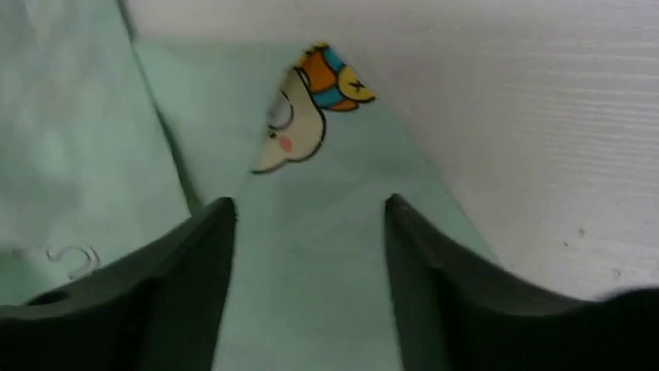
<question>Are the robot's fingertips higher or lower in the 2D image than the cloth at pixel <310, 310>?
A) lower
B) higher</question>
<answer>B)</answer>
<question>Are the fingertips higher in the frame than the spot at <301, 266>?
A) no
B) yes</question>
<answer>B)</answer>
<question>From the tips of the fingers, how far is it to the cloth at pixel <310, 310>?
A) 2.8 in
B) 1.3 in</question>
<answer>A)</answer>
